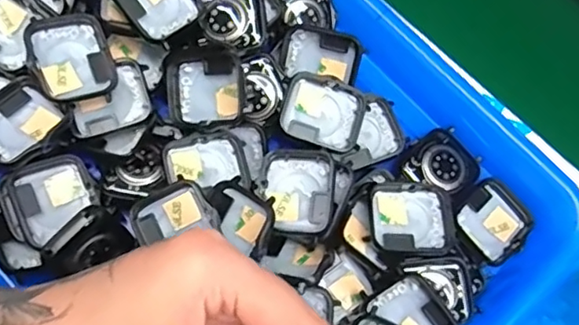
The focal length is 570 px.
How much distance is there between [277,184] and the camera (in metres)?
0.29

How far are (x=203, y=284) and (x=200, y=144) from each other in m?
0.13

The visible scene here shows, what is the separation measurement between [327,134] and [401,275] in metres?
0.08

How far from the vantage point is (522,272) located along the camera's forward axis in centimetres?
30.6

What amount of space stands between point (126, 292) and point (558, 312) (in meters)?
0.24

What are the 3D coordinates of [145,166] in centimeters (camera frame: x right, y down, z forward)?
(-7.4, 0.2, 29.2)

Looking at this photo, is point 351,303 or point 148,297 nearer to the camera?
point 148,297

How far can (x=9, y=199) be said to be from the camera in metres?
0.27

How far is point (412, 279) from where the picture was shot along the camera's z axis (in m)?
0.29

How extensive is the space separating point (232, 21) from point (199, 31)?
1.9 centimetres

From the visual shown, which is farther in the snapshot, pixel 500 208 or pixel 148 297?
pixel 500 208

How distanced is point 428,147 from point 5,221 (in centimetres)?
22.1

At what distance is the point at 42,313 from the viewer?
19.0 cm

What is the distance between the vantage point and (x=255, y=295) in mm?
189

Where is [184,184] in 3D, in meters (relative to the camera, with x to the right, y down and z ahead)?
(-0.051, 0.011, 0.278)

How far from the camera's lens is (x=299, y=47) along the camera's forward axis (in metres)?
0.32

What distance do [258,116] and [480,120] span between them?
0.420 ft

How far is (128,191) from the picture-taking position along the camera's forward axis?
0.29 metres

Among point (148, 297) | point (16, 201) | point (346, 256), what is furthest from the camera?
point (346, 256)

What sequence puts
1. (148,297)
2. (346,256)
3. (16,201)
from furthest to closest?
(346,256) > (16,201) > (148,297)

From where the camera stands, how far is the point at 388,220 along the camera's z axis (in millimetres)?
303

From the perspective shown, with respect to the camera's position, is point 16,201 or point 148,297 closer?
point 148,297

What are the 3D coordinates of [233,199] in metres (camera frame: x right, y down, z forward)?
(-0.028, 0.019, 0.286)
